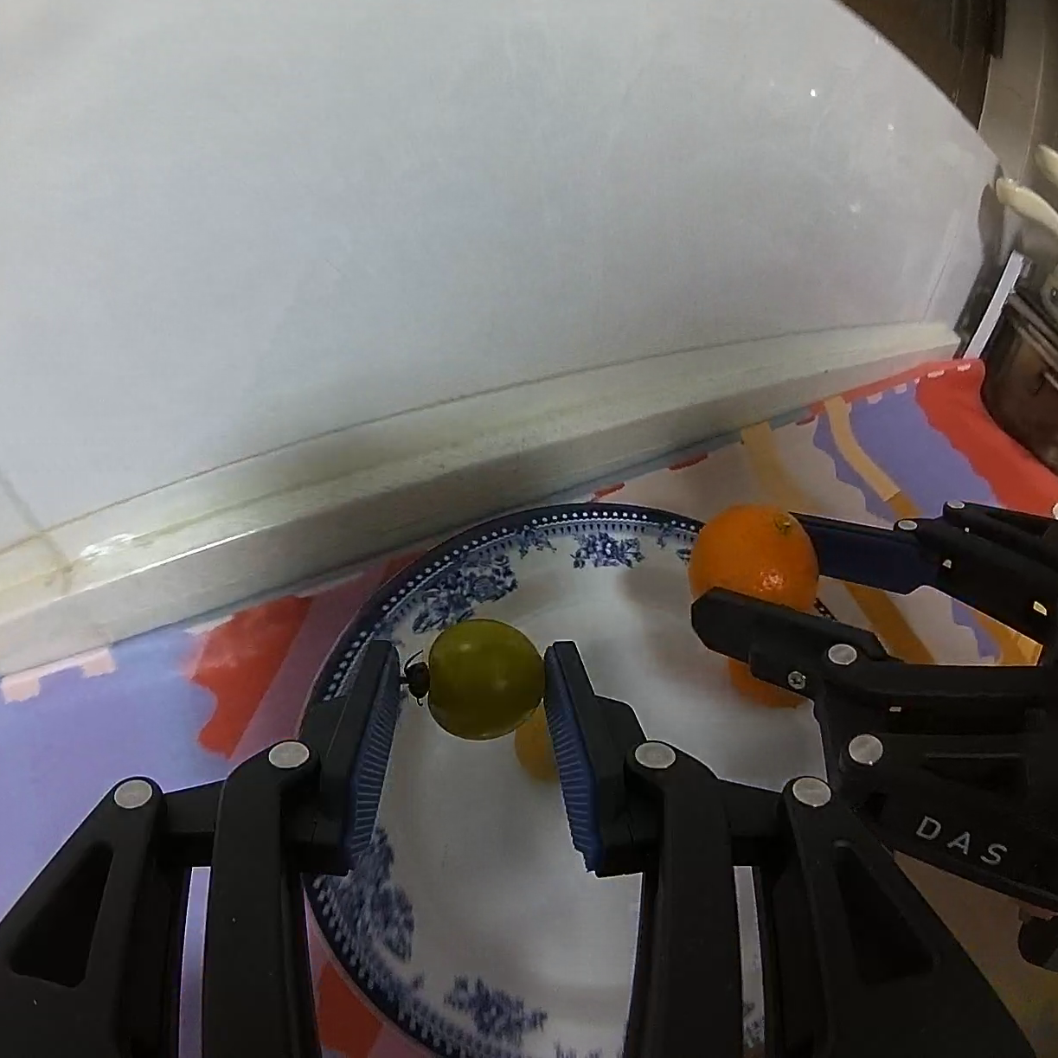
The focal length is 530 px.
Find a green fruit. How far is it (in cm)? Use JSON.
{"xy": [484, 680], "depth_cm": 10.7}
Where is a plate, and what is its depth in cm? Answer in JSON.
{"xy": [477, 557], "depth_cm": 20.1}
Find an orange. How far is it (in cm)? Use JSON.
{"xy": [754, 559], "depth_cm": 13.0}
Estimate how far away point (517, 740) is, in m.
0.152
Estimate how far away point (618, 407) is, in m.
0.214
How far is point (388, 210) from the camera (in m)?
0.124
